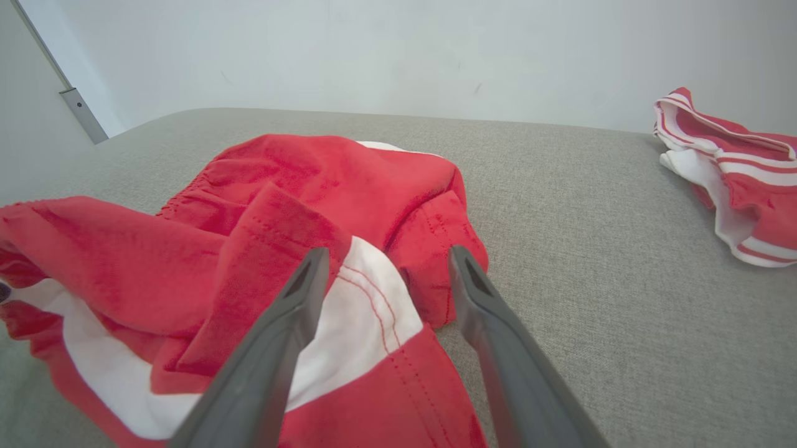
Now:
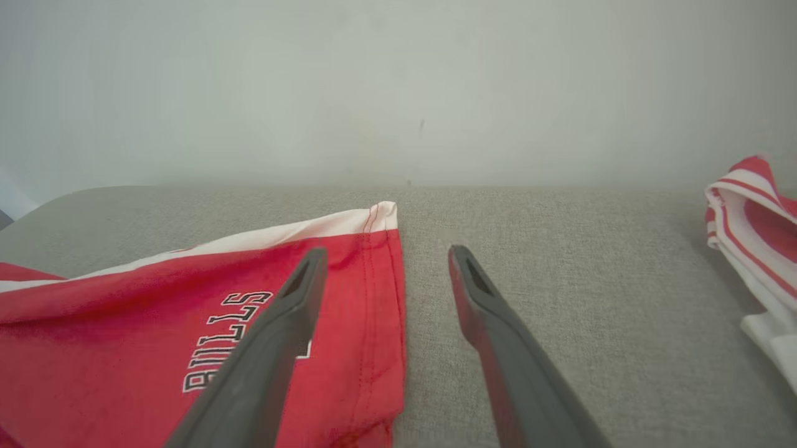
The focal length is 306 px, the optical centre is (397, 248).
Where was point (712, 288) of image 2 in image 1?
[633, 154]
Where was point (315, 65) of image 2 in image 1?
[403, 31]
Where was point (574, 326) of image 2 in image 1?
[554, 157]
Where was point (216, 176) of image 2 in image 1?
[297, 109]
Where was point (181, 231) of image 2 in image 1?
[300, 116]
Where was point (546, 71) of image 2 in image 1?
[564, 59]
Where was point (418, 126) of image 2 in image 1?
[467, 88]
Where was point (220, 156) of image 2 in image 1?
[307, 92]
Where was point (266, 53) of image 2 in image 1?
[369, 16]
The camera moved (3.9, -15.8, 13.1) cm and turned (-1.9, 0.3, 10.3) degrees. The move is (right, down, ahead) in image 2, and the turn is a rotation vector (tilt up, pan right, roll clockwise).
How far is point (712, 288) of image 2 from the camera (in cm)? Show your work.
In image 1: (633, 154)
Lens distortion: too large to triangulate
Depth ~ 15.1 cm
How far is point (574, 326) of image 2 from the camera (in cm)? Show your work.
In image 1: (554, 157)
Lens distortion: small
With the camera's turn undone = (554, 157) rotated by (1.9, -0.3, -10.3) degrees = (534, 119)
Shift in y = 119 - 326 = -207 px
Pixels from centre = 119 - 248 = -129 px
Depth = (focal length * move down - pixels from centre * move ahead) / shift = (306 * (-15.8) - (-129) * 13.1) / (-207) = (-4834.8 - (-1689.9)) / (-207) = -3144.9 / (-207) = 15.2 cm
